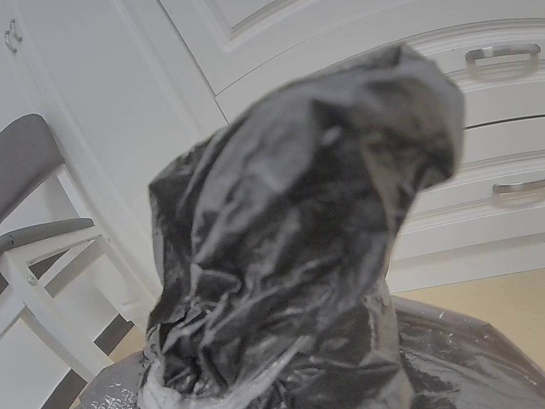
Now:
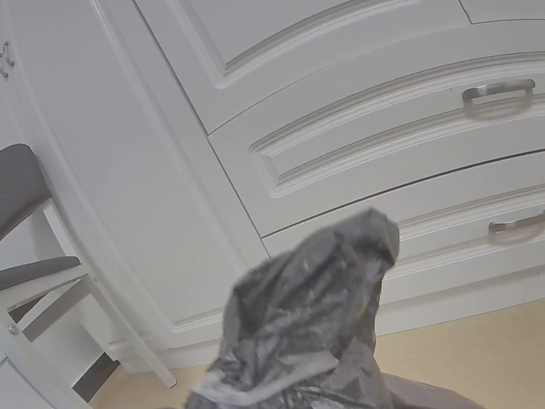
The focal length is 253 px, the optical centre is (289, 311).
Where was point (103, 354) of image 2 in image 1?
[117, 315]
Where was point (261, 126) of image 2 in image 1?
[266, 86]
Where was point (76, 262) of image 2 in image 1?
[90, 223]
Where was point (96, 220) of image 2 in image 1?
[109, 182]
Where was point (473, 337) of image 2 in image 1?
[474, 299]
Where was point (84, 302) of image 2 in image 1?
[98, 263]
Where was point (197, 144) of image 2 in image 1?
[205, 105]
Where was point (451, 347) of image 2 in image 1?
[451, 307]
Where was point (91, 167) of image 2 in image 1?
[103, 132]
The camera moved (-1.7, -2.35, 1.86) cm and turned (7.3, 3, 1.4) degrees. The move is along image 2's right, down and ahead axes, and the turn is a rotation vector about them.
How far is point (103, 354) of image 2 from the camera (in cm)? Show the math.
Same point in image 1: (117, 315)
Lens distortion: too large to triangulate
Depth ≈ 97.5 cm
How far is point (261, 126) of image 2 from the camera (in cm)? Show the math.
Same point in image 1: (266, 86)
Lens distortion: too large to triangulate
Depth ≈ 30.3 cm
